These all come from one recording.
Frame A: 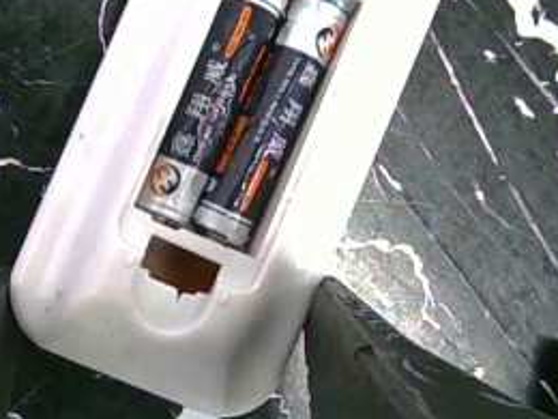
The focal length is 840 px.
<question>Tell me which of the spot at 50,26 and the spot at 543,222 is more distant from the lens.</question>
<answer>the spot at 543,222</answer>
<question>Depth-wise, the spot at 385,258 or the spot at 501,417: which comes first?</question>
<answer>the spot at 501,417</answer>
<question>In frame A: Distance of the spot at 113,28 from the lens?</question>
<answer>roughly 14.9 cm</answer>
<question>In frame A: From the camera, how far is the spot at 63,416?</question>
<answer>roughly 15.2 cm</answer>
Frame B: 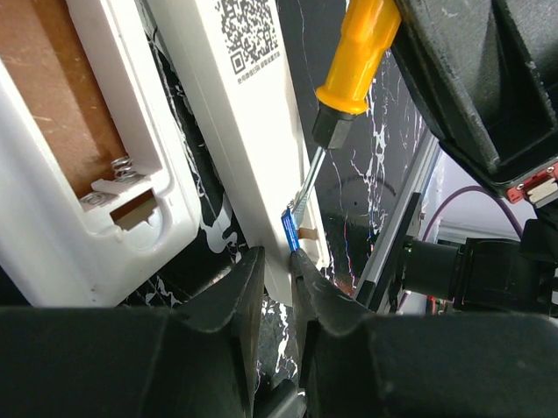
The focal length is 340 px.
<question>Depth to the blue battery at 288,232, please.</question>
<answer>roughly 13.9 cm</answer>
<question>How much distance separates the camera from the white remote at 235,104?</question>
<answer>roughly 10.2 cm</answer>
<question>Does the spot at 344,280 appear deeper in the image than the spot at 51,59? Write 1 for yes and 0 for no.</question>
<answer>1</answer>
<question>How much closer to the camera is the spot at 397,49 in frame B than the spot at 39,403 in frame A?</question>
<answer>3.0 cm</answer>
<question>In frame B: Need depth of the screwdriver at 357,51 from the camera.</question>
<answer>roughly 10.7 cm</answer>
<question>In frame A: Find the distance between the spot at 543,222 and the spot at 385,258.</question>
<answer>roughly 3.3 cm</answer>
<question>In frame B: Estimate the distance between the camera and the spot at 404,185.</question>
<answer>roughly 40.9 cm</answer>
